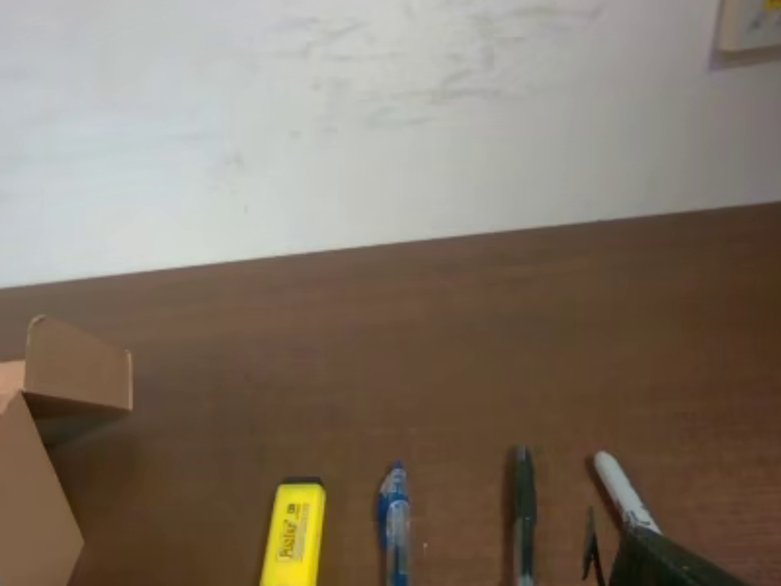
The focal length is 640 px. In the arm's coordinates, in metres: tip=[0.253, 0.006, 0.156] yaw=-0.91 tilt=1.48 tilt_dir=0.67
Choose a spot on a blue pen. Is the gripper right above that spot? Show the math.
Blue pen: pixel (395, 502)
Where the gripper would land: below the image
Error right in the image ≈ 0.026 m
Error up in the image ≈ 0.166 m
Image right, in the arm's axes = (cos(yaw), sin(yaw)) = (cos(-0.91), sin(-0.91)) = (0.614, -0.790)
Image up, in the arm's axes = (-sin(yaw), cos(yaw)) = (0.790, 0.614)
Move = error right × image right + error up × image up = 0.026 × (0.614, -0.790) + 0.166 × (0.790, 0.614) = (0.147, 0.081) m
New position = tip + move = (0.253, 0.006) + (0.147, 0.081) = (0.400, 0.087) m
Distance to move = √(0.147² + 0.081²) = 0.168 m
Lined up (within 0.02 m)? 0.168 ≥ 0.02, so no
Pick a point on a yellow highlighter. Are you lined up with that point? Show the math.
Yellow highlighter: pixel (295, 532)
Where the gripper would land: below the image
Error right in the image ≈ -0.023 m
Error up in the image ≈ 0.148 m
Image right, in the arm's axes = (cos(yaw), sin(yaw)) = (cos(-0.91), sin(-0.91)) = (0.614, -0.790)
Image up, in the arm's axes = (-sin(yaw), cos(yaw)) = (0.790, 0.614)
Move = error right × image right + error up × image up = -0.023 × (0.614, -0.790) + 0.148 × (0.790, 0.614) = (0.103, 0.109) m
New position = tip + move = (0.253, 0.006) + (0.103, 0.109) = (0.356, 0.115) m
Distance to move = √(0.103² + 0.109²) = 0.150 m
Lined up (within 0.02 m)? 0.150 ≥ 0.02, so no
